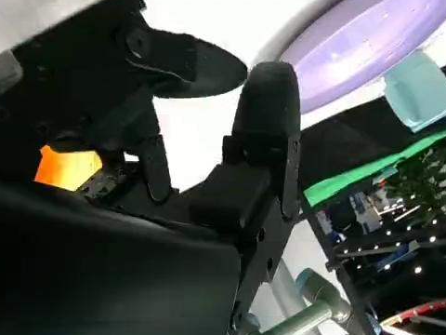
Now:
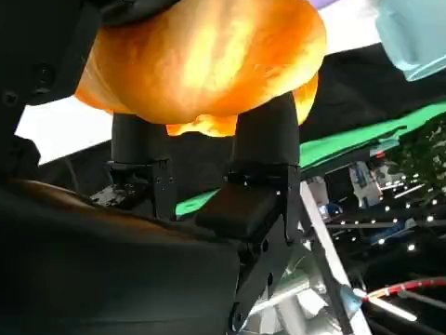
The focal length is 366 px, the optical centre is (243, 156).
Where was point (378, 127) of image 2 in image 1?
[381, 162]
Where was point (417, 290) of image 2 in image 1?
[430, 314]
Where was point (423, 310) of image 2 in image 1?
[438, 334]
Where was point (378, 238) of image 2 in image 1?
[384, 264]
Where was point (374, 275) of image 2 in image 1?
[385, 303]
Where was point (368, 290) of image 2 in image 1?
[380, 319]
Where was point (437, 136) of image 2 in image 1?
[429, 157]
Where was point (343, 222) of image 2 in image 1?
[346, 251]
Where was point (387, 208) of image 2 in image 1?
[389, 233]
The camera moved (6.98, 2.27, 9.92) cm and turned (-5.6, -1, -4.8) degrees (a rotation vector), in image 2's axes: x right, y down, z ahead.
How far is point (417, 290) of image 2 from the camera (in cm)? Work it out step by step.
Same point in image 1: (430, 314)
Lens distortion: small
Without the rotation = (430, 314) rotated by (5.6, 1, 4.8) degrees = (419, 289)
Shift in x = 419 - 417 = 2 px, too small to triangulate
Depth by eye ≈ 440.0 cm
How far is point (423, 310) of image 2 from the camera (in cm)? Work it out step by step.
Same point in image 1: (438, 334)
Lens distortion: small
Without the rotation = (438, 334) rotated by (5.6, 1, 4.8) degrees = (424, 308)
Shift in y = 308 - 310 = -2 px, too small to triangulate
Depth by eye ≈ 421.8 cm
